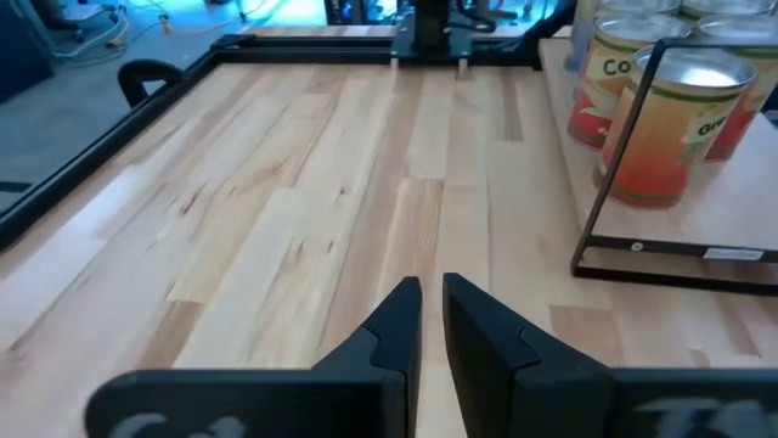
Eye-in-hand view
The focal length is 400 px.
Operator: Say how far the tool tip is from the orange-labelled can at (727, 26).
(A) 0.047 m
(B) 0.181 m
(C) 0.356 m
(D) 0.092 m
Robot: (C)
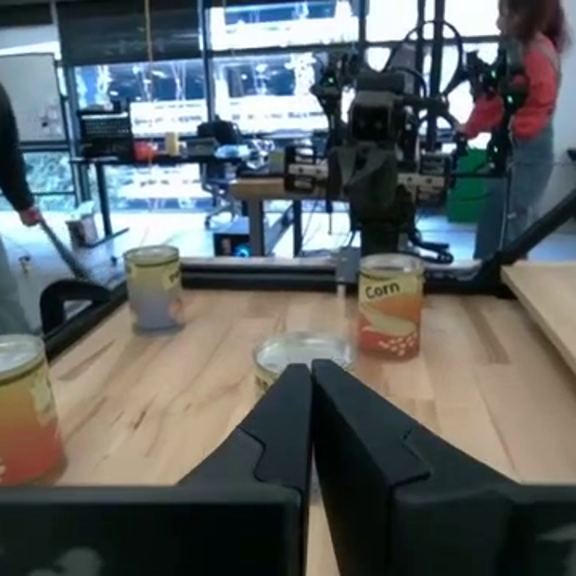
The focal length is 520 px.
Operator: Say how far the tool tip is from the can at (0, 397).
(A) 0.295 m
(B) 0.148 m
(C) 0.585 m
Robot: (A)
